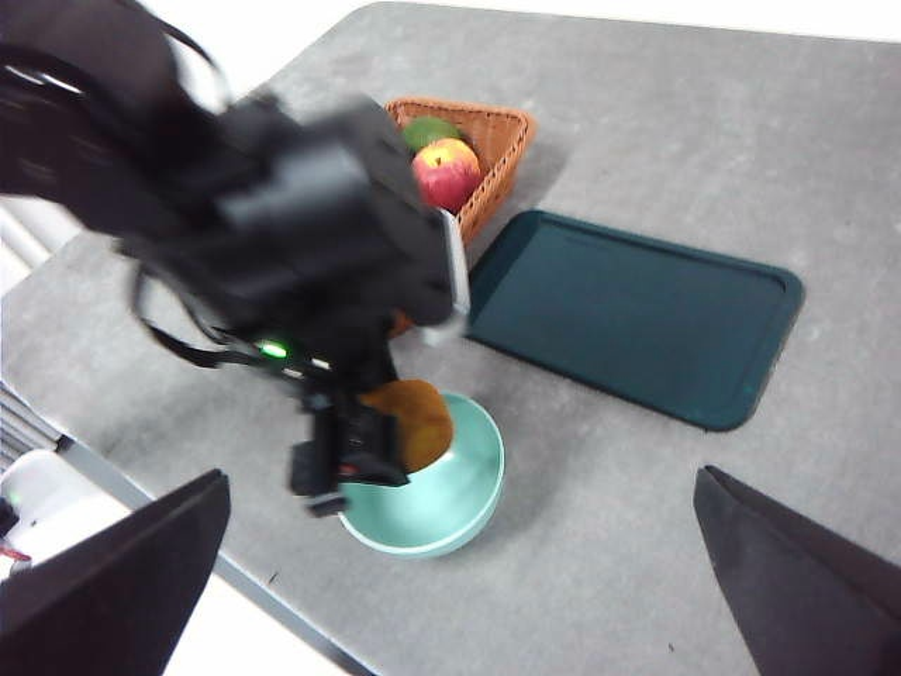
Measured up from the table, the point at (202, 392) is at 0.0 cm.
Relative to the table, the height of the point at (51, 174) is 32.6 cm.
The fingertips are 31.7 cm off the table.
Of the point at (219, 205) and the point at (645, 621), the point at (219, 205) is higher.
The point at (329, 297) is 24.4 cm above the table.
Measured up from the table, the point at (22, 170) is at 32.9 cm.
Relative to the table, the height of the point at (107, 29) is 35.8 cm.
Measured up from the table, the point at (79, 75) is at 35.5 cm.
